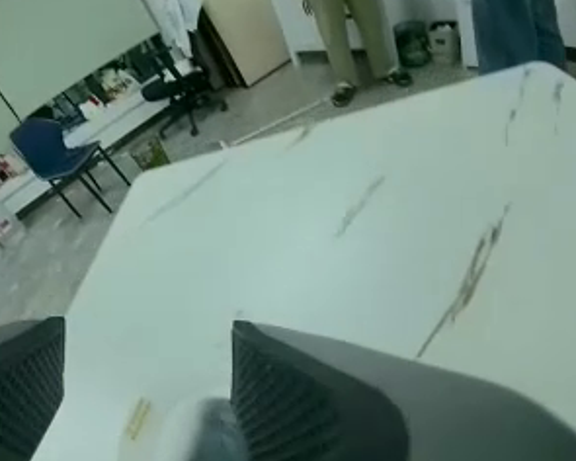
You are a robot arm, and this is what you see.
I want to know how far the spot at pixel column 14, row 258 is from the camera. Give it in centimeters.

172.5 centimeters

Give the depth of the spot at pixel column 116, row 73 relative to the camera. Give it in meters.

2.434 meters

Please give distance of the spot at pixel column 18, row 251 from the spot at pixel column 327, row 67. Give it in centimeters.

315.8 centimeters

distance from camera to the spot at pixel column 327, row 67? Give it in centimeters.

249.3 centimeters

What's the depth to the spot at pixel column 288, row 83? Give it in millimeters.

2506 millimeters

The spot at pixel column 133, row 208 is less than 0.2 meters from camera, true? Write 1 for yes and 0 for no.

0

